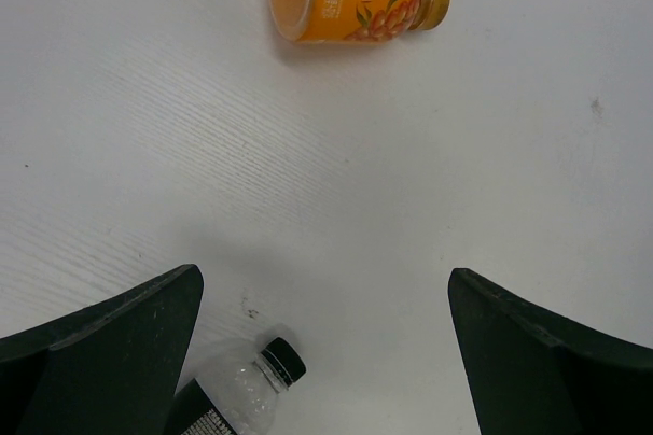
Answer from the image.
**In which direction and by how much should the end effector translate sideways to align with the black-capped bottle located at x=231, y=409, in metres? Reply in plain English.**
The lateral offset of the black-capped bottle located at x=231, y=409 from the gripper fingertips is 0.060 metres to the left.

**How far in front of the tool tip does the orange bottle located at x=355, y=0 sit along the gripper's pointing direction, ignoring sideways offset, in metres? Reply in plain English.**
For the fingertips to be even with the orange bottle located at x=355, y=0, the arm must advance 0.173 metres.

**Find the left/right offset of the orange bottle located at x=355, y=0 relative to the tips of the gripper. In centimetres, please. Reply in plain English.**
For the fingers to line up with the orange bottle located at x=355, y=0, the hand should shift 1.3 centimetres to the right.

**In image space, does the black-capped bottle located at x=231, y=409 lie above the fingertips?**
No.

